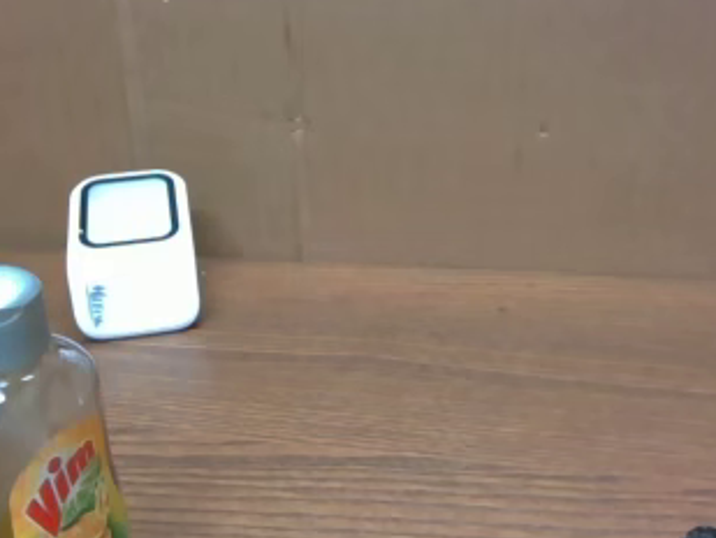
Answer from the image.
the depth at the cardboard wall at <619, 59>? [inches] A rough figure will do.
roughly 22 in

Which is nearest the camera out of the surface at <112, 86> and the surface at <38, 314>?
the surface at <38, 314>

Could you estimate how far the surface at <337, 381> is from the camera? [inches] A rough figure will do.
roughly 19 in

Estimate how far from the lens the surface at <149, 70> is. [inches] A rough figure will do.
roughly 24 in

